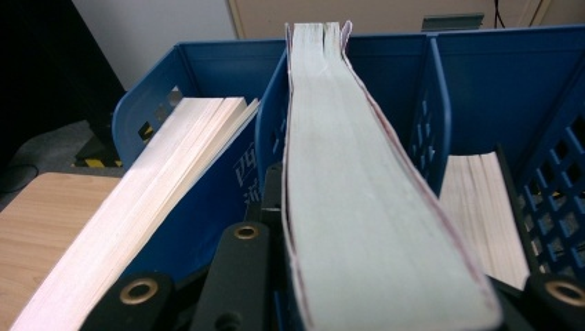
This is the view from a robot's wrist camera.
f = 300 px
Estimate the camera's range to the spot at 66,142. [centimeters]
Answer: 160.8 cm.
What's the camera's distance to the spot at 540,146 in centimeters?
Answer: 19.7 cm.
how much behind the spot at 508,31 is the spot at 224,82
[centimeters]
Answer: 6.1 cm.
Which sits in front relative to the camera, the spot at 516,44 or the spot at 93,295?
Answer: The spot at 93,295.
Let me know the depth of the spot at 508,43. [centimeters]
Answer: 16.5 cm.
